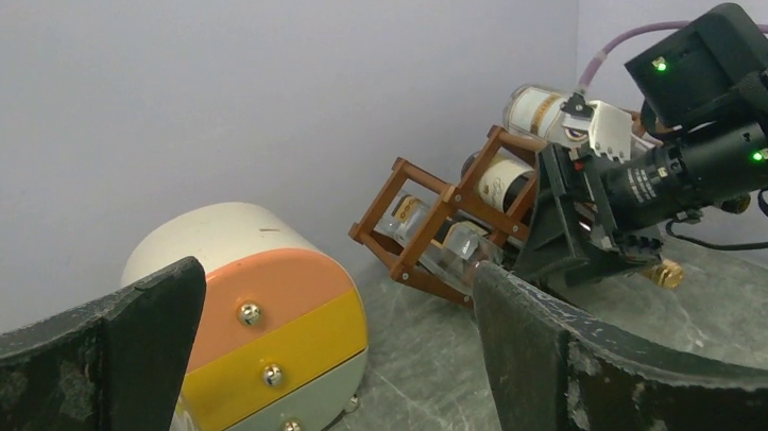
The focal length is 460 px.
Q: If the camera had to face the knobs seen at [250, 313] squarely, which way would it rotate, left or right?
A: Left.
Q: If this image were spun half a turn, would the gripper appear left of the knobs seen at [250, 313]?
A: Yes.
